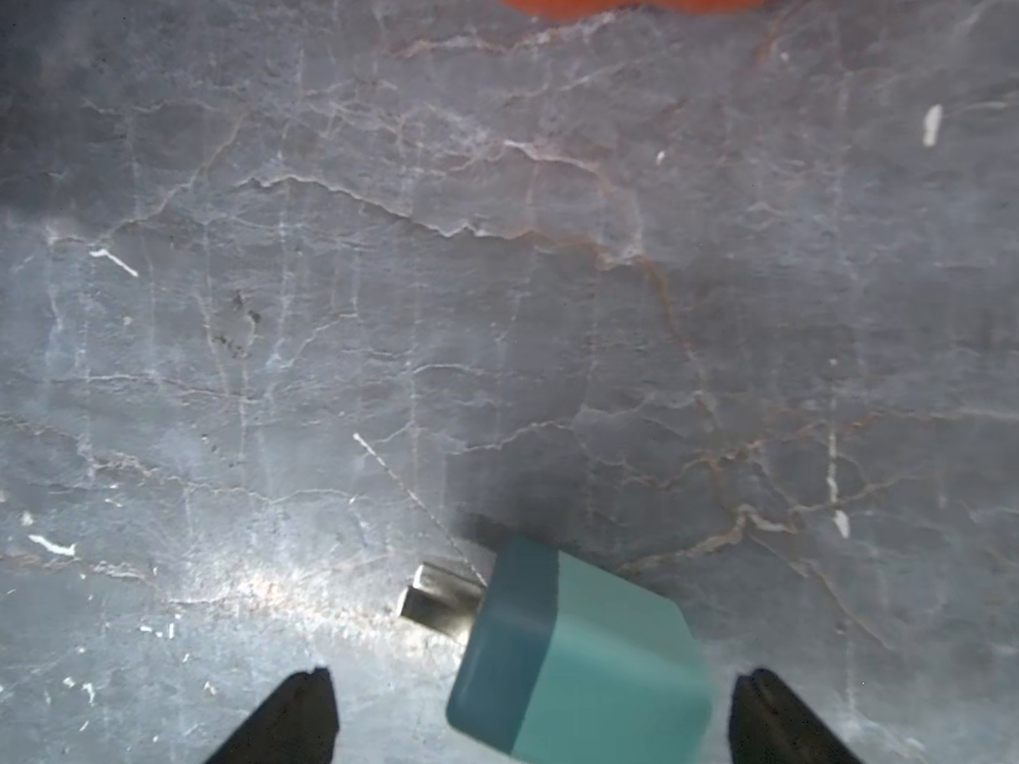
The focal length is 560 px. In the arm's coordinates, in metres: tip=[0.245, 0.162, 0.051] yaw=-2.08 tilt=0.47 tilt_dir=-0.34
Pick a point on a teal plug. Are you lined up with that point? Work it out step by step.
Teal plug: at (577, 679)
Spot straight below the gripper: (537, 684)
Offset right in the picture ≈ 0.008 m
Offset up in the picture ≈ 0.001 m
Picture right, in the arm's axes = (cos(yaw), sin(yaw)) = (cos(-2.08), sin(-2.08)) = (-0.487, -0.873)
Picture up, in the arm's axes = (-sin(yaw), cos(yaw)) = (0.873, -0.487)
Move = offset right * picture right + offset up * picture up = 0.008 * (-0.487, -0.873) + 0.001 * (0.873, -0.487) = (-0.003, -0.007) m
Goal = tip + move = (0.245, 0.162) + (-0.003, -0.007) = (0.242, 0.155) m
Distance to move = sqrt((-0.003)^2 + (-0.007)^2) = 0.008 m
Lined up (within 0.02 m)? 0.008 < 0.02, so yes
